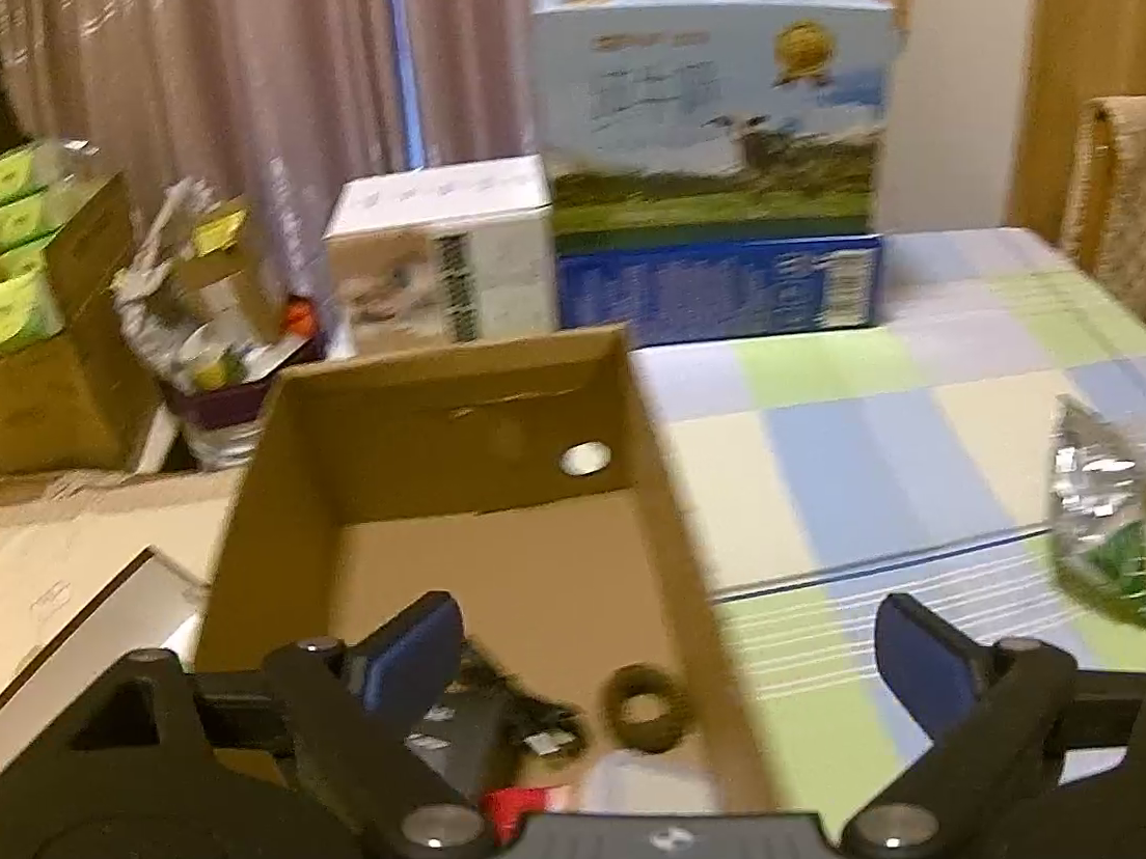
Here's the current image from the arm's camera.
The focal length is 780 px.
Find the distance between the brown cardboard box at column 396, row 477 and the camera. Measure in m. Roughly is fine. 0.48 metres.
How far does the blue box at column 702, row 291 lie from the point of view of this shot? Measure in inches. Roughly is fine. 25 inches.
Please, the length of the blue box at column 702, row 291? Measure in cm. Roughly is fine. 28 centimetres.
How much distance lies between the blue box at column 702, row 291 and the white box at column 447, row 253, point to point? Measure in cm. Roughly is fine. 21 centimetres.
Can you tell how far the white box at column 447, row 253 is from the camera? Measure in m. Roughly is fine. 0.59 metres.
